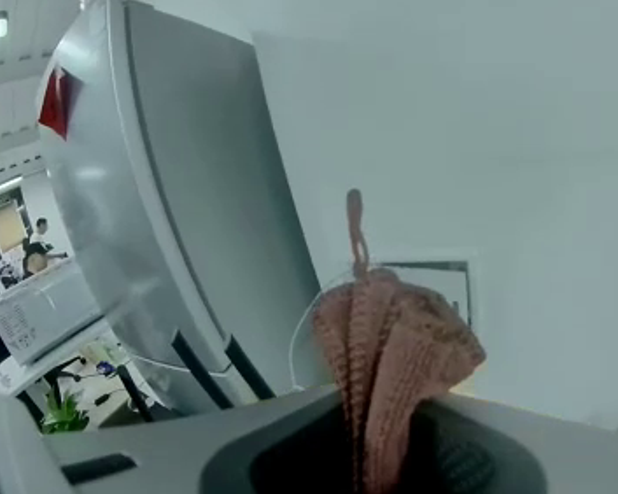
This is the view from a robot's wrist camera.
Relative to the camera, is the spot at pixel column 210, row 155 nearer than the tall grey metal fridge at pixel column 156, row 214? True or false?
False.
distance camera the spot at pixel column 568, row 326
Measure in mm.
365 millimeters.
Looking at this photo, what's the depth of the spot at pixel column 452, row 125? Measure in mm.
392 millimeters.
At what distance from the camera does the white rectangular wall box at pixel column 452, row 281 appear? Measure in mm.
474 millimeters.
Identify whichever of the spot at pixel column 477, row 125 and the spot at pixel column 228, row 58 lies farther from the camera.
The spot at pixel column 228, row 58.
